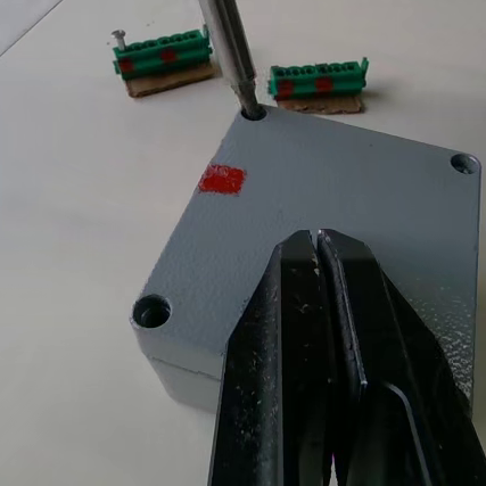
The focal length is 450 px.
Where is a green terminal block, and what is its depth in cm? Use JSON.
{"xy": [328, 79], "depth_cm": 21.3}
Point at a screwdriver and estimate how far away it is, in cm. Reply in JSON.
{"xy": [219, 7], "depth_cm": 10.9}
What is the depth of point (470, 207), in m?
0.118
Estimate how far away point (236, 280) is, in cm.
10.2
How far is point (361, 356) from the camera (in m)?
0.061
